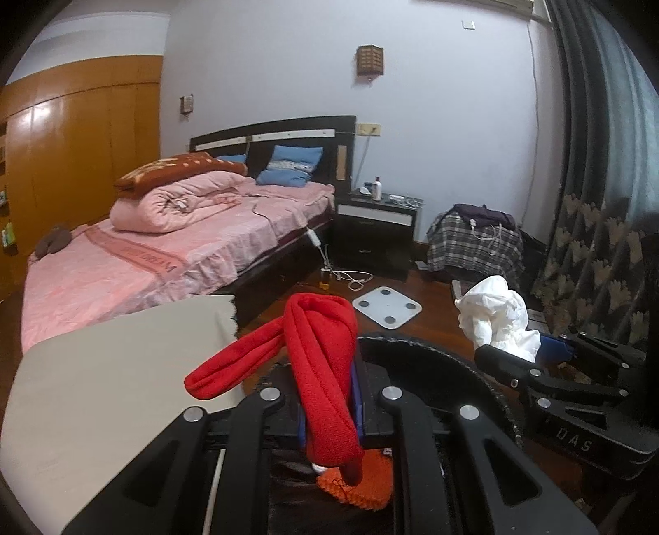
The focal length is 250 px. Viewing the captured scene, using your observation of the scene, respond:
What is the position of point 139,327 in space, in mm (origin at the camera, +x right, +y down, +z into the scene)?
(-359, 89, 373)

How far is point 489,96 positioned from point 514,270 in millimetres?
1167

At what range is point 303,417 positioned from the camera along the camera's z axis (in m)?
0.071

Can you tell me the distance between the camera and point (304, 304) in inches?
4.18

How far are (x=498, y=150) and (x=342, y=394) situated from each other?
1.814 metres

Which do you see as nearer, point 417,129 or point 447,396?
point 447,396

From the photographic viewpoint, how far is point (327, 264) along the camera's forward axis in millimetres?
1539

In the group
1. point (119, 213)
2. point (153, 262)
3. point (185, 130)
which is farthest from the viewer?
point (185, 130)

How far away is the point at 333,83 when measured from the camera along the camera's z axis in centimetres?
144.5

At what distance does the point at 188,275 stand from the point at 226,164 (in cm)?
74.5

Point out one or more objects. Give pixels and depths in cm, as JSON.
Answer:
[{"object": "black bin", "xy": [453, 371], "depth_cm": 32.7}]

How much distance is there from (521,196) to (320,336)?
6.057 ft

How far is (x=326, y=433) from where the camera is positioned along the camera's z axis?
6.6cm

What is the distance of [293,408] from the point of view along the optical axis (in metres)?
0.073

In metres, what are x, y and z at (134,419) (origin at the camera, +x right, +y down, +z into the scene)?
(-0.261, 0.186, 0.224)

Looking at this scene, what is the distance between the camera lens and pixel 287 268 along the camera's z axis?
1.355 meters

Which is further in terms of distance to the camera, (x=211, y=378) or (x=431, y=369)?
(x=431, y=369)

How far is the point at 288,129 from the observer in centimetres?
171.4
